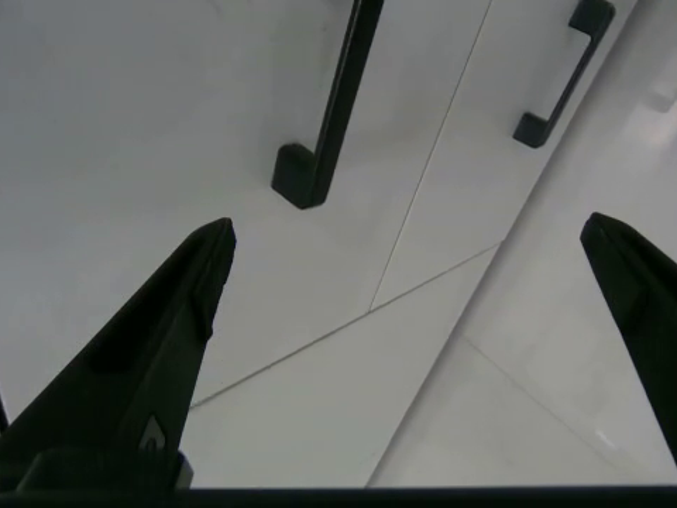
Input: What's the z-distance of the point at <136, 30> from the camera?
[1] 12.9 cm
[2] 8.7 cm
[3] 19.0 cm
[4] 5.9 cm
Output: 1
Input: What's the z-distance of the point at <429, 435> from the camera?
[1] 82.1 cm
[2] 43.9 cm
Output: 1
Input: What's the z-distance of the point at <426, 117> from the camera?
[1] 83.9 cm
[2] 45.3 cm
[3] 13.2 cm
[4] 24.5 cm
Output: 4
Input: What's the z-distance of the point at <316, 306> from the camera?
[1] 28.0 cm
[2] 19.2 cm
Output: 1
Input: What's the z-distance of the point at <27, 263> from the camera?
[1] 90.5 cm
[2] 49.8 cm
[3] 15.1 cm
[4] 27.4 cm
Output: 3
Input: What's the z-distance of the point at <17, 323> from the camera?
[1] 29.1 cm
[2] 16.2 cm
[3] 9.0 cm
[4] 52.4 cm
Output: 2
